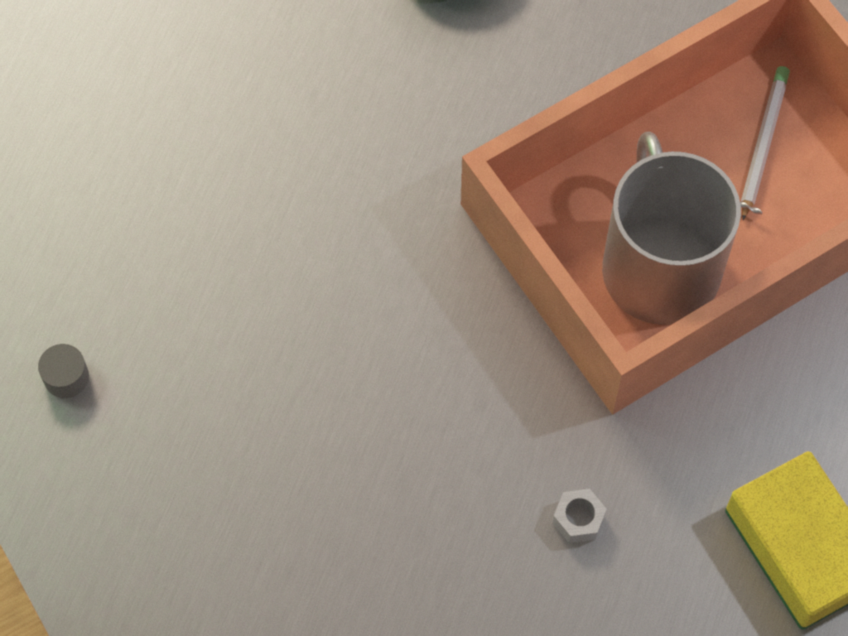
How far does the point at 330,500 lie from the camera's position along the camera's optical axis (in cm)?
142.1

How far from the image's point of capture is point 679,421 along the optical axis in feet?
4.739

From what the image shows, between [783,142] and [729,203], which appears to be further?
[783,142]

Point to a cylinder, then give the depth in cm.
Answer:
[63,370], 143.8 cm

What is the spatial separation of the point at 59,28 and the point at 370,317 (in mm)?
348

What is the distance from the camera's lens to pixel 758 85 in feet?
5.094

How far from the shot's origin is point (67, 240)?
4.934 ft

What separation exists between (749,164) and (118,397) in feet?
1.642

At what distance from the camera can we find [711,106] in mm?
1545

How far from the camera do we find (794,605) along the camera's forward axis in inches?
53.86

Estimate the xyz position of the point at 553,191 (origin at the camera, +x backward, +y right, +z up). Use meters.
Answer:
(-1.516, 0.097, 0.094)

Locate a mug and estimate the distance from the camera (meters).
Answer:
[671,227], 1.499 meters

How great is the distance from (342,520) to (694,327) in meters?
0.279

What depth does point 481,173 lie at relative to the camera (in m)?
1.441

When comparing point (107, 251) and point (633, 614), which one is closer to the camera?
point (633, 614)

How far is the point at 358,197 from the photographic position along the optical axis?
59.76 inches

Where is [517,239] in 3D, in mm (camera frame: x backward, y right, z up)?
(-1432, 66, 55)

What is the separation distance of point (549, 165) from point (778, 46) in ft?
0.687
